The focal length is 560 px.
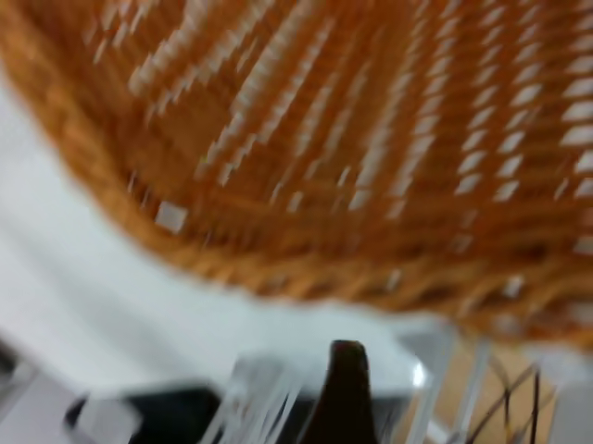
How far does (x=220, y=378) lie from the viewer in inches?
21.29

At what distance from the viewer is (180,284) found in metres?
0.42

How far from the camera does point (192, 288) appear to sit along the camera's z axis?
41.8cm

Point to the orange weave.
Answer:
(351, 157)

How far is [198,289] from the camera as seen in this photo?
414 mm
